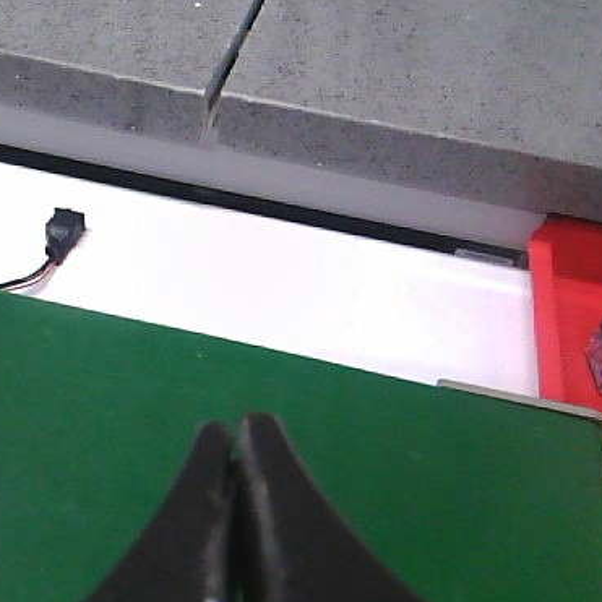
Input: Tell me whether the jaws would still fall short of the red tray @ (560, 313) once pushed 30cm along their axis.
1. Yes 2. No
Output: 1
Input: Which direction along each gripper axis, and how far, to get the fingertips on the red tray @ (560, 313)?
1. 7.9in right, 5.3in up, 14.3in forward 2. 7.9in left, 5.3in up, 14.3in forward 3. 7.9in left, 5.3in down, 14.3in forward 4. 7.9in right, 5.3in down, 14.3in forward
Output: 4
